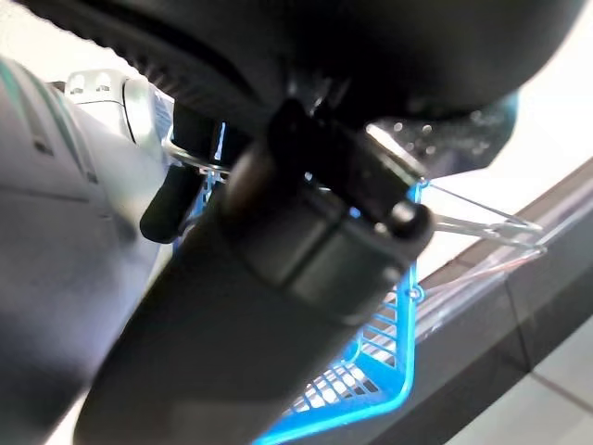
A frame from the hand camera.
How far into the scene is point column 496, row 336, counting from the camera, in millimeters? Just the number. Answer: 595
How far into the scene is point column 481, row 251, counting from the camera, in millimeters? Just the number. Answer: 640
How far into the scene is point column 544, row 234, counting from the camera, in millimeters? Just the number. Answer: 598
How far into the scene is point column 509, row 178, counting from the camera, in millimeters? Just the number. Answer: 674
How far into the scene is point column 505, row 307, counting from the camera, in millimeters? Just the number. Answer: 585
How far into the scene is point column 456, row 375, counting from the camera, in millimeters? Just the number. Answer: 583
